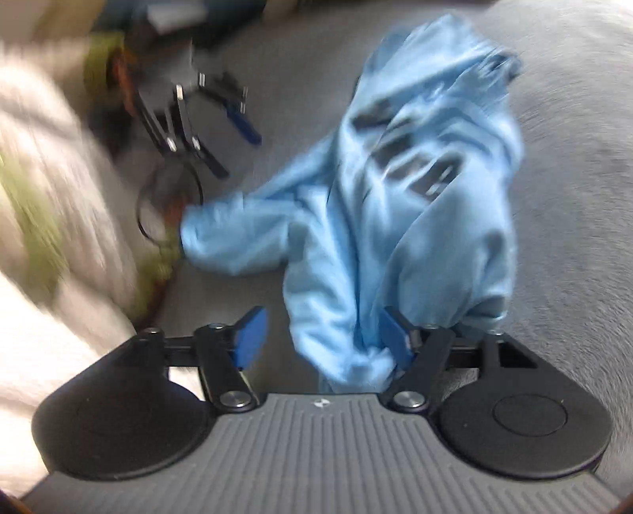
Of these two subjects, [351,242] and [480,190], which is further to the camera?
[351,242]

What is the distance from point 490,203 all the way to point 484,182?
0.017 meters

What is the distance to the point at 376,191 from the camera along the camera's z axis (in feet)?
0.720

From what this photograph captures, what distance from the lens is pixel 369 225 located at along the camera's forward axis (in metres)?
0.215

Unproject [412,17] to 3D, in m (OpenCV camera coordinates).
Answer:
(0.155, -0.388, 0.369)

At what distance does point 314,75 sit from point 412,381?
0.445 m

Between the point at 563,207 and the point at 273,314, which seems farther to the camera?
the point at 273,314

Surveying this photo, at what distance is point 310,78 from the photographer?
0.397 m

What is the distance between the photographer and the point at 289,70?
437mm

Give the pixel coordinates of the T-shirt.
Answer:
(415,197)

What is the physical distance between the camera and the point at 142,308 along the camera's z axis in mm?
377

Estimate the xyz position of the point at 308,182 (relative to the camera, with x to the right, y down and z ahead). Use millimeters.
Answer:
(-11, -63, 282)

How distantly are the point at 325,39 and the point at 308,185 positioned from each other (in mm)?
355

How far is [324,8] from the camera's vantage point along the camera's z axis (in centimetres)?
51.7

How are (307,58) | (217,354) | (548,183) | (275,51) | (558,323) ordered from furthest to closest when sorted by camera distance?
(275,51) > (307,58) > (548,183) > (558,323) > (217,354)

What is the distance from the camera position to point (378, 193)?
219mm

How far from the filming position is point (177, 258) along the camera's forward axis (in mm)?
379

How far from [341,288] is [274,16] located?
2.364ft
